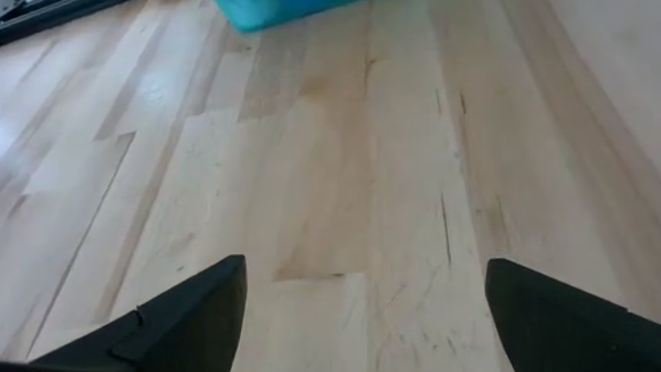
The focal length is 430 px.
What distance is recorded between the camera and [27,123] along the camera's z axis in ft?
1.290

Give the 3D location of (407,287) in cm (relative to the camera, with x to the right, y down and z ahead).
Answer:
(3.0, 4.1, 17.0)

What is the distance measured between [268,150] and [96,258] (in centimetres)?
11.6

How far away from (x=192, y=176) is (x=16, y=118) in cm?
26.8

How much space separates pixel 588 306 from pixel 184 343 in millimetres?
72

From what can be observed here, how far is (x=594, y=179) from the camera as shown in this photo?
175 millimetres

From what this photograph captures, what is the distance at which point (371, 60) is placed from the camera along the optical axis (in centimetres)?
28.3

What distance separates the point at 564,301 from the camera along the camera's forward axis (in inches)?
3.09

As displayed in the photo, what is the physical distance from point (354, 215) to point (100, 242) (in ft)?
0.508

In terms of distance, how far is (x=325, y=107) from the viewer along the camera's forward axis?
0.867 ft

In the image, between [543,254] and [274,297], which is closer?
[543,254]

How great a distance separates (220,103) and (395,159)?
14.9cm

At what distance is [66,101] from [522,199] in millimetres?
399

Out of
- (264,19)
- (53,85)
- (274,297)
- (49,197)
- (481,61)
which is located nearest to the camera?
(274,297)

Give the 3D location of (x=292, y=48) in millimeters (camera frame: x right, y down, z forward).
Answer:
(-29, -103, 325)

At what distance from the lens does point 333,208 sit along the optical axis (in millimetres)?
209

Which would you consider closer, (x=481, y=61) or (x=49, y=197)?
(x=481, y=61)

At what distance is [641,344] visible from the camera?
6.2cm

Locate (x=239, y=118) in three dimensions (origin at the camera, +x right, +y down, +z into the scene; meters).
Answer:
(-0.061, -0.045, 0.288)

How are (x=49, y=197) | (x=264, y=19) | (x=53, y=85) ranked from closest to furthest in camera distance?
(x=49, y=197) → (x=264, y=19) → (x=53, y=85)

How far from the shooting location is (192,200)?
0.809ft

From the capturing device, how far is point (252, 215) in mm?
224

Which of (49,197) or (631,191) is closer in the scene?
(631,191)
